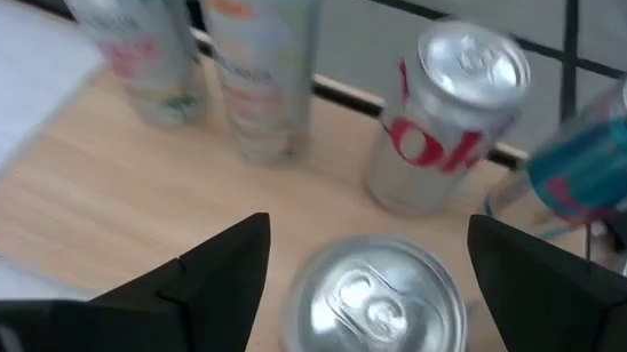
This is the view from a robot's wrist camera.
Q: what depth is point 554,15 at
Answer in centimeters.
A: About 176.1 centimeters.
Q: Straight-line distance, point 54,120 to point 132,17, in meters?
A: I get 0.141 meters.
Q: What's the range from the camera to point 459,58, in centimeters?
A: About 17.3 centimeters from the camera.
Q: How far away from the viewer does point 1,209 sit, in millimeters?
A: About 254 millimeters from the camera.
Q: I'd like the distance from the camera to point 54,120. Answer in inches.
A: Its depth is about 11.3 inches.
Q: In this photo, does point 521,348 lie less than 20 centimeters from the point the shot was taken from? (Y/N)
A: Y
